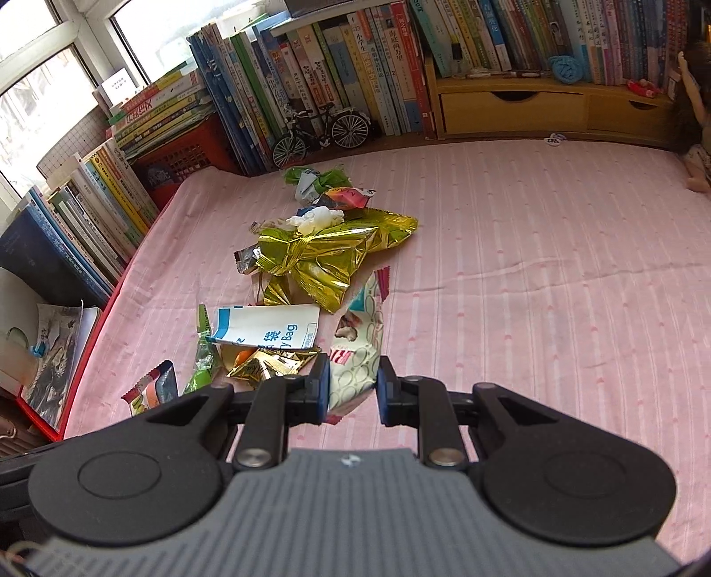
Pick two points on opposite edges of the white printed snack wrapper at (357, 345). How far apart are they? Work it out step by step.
Real size ~ 2.0 cm
Endpoints: (332, 342), (381, 348)
Apparent size = sqrt((381 - 332)**2 + (348 - 342)**2) = 49 px
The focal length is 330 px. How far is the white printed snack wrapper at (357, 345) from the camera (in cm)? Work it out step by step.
Depth = focal length * real size / apparent size = 330 * 2.0 / 49 = 13.5 cm
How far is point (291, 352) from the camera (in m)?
0.30
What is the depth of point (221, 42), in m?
0.39
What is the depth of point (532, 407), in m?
0.07
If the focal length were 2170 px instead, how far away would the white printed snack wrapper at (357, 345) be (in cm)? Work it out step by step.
Depth = focal length * real size / apparent size = 2170 * 2.0 / 49 = 88.6 cm
